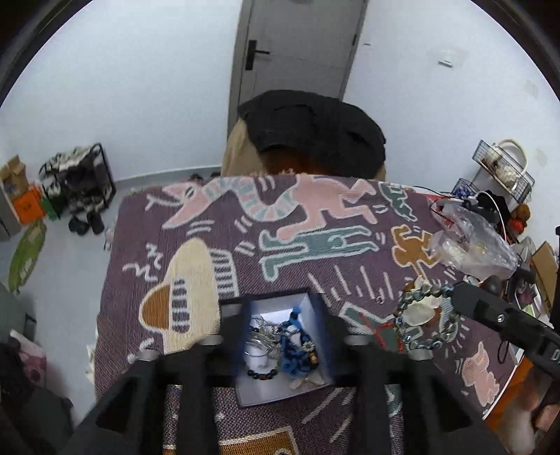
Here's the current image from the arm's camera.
Report the depth value at pixel (x=275, y=217). The depth is 39.1 cm.
Estimate depth: pixel (x=172, y=326). Its depth is about 23.3 cm.
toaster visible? nope
Depth to the open jewelry box, please. Don't guess: give "NOT_FOUND" if it isn't shown. Roughly 25.1 cm.
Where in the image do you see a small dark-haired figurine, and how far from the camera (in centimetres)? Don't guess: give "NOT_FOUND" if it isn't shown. NOT_FOUND
Depth to the black cloth, please. Don't guess: give "NOT_FOUND" if it isn't shown. 56.1 cm, roughly.
Can the camera see the purple patterned table cloth right now? yep
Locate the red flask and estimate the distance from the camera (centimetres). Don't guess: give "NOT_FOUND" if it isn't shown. NOT_FOUND
